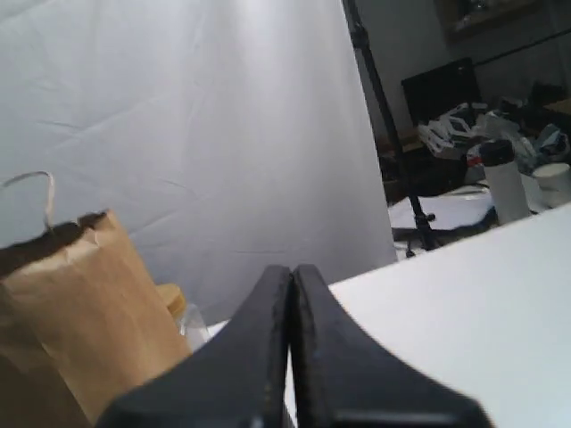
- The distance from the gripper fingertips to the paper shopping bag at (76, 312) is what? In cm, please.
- Approximately 18.6 cm.
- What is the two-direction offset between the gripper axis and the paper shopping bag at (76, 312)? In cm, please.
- Left 12.1 cm and down 7.9 cm.
